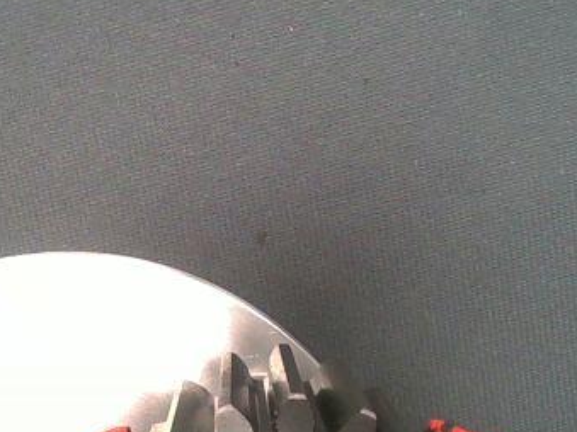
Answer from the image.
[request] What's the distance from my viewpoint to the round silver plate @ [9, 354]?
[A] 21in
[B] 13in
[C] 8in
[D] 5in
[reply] [D]
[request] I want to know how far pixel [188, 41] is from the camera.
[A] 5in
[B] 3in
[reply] [A]
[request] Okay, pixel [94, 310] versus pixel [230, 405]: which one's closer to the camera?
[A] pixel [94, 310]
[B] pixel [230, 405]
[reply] [B]
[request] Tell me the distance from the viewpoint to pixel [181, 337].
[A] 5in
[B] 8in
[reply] [A]
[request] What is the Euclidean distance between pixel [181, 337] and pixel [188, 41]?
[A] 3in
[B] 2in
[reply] [B]
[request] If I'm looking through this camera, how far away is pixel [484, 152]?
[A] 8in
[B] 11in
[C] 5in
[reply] [C]
